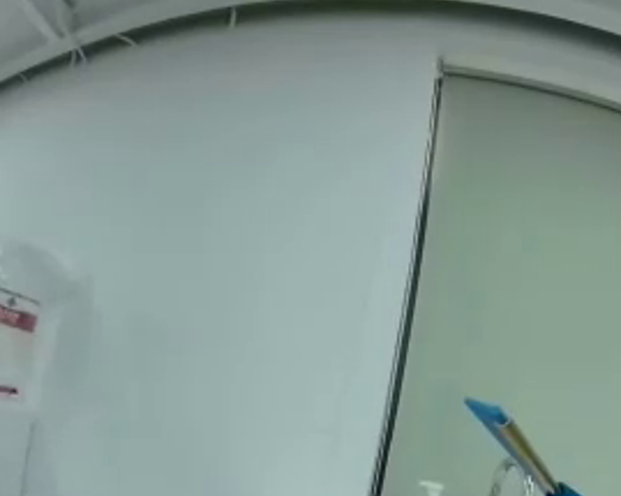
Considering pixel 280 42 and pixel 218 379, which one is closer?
pixel 218 379

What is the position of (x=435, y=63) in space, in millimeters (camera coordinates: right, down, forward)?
(453, -731, 1288)

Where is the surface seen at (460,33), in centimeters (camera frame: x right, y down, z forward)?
(60.0, -95.0, 138.2)

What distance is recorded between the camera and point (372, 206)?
3.278 ft

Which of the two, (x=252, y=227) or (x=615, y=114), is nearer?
(x=252, y=227)

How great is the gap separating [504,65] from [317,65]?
0.77 meters

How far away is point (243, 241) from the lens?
1.03 meters

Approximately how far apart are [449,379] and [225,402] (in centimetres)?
61.1

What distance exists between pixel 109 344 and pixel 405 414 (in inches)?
35.48

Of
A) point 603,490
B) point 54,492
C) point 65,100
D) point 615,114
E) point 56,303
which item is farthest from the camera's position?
point 65,100

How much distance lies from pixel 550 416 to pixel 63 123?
2428mm

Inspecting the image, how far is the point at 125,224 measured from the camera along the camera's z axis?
1.19 meters

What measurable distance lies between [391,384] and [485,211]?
68.4 centimetres

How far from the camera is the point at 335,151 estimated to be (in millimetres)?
1134

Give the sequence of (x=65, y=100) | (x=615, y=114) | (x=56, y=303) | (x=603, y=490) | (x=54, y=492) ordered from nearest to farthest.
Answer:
(x=603, y=490)
(x=54, y=492)
(x=56, y=303)
(x=615, y=114)
(x=65, y=100)

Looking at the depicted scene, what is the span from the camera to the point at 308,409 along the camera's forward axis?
0.76 m

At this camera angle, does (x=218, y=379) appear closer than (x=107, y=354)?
Yes

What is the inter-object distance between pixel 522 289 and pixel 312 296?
63.9 centimetres

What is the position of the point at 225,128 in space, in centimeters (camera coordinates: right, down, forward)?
(-31.1, -44.4, 130.6)

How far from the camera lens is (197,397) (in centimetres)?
83.3

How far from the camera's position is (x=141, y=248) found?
1.12 metres

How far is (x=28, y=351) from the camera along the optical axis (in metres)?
0.97

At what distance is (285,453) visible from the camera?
0.72m
